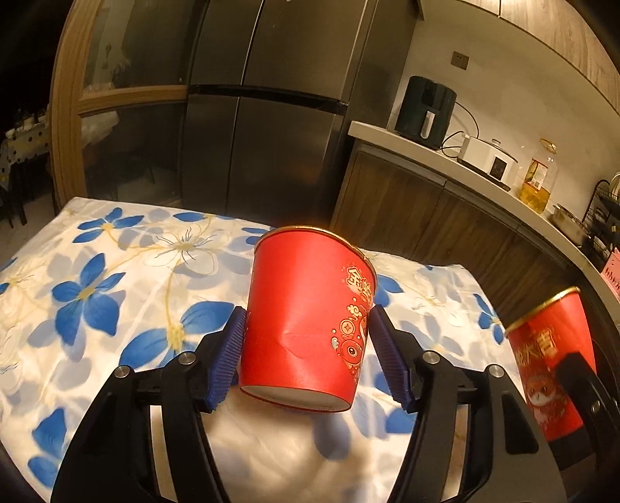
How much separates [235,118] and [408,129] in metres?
0.668

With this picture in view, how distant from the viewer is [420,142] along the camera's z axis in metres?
0.807

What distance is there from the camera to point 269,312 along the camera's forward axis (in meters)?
0.098

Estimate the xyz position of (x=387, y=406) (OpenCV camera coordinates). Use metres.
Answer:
(0.061, 0.118, 0.149)

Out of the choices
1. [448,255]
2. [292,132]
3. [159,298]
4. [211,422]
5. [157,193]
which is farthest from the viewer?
[157,193]

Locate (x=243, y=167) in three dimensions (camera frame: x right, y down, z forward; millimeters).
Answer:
(-226, -298, 776)

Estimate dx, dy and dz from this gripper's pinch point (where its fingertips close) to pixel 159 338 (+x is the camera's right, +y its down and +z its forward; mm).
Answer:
(-115, 31, 20)

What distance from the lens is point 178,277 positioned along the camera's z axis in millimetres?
207

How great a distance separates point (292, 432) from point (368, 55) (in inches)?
32.85

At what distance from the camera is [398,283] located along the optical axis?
30.2 cm

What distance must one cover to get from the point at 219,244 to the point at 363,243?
2.112 feet

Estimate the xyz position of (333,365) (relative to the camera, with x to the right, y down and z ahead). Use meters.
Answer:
(0.010, 0.044, 0.086)

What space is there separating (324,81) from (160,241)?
573 millimetres

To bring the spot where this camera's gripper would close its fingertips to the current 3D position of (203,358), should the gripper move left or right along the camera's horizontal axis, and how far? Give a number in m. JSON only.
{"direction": "left", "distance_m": 0.038}

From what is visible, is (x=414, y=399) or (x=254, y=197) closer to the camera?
(x=414, y=399)

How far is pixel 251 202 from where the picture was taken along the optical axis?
0.829 m

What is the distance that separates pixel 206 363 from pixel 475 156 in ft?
3.361

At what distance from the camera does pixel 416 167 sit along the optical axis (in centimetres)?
63.5

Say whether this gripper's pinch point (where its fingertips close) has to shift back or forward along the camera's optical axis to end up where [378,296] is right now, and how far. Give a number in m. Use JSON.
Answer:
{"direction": "forward", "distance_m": 0.130}

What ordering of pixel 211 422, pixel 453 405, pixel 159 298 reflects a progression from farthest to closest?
pixel 159 298, pixel 211 422, pixel 453 405

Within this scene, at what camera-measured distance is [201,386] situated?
0.063 metres

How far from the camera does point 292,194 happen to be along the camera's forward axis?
734 mm

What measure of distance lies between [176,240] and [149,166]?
968 millimetres

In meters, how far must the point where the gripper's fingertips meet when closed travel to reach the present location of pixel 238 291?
0.105

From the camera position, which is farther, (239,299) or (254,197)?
(254,197)

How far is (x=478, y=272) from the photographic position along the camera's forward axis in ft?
2.153

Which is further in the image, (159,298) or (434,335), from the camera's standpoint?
(434,335)
